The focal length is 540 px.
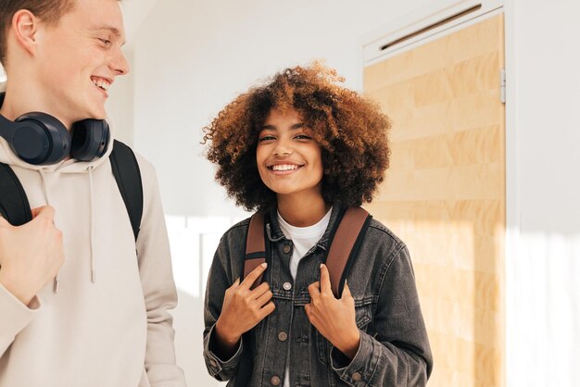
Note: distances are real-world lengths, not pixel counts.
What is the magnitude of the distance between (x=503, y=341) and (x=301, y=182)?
1.17m

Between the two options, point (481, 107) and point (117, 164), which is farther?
point (481, 107)

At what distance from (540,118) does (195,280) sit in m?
3.83

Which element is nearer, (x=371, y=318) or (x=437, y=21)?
(x=371, y=318)

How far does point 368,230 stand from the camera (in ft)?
4.65

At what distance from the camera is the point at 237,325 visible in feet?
4.41

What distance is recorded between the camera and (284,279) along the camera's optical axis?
4.70ft

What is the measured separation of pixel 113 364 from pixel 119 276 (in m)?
0.17

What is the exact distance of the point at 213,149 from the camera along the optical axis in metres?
1.66

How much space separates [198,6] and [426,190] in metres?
3.66

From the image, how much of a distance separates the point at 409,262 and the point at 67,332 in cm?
82

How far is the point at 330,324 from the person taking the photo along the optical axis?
1274mm

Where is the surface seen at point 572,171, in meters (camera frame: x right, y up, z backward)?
(0.93, 0.07, -1.80)

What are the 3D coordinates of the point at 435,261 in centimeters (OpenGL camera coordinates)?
(66, -31, -246)

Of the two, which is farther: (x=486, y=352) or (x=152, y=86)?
(x=152, y=86)

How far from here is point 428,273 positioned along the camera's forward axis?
250cm

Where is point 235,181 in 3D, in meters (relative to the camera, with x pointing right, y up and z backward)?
(-0.16, 0.03, -1.64)

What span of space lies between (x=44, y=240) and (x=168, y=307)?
1.29ft

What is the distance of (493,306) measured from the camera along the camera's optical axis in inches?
82.9

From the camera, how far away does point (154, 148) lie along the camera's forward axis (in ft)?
22.0

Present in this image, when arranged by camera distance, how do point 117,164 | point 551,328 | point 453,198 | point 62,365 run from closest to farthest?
point 62,365 < point 117,164 < point 551,328 < point 453,198

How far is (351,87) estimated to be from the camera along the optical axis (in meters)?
3.08

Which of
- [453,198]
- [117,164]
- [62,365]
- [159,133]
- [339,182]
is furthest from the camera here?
[159,133]
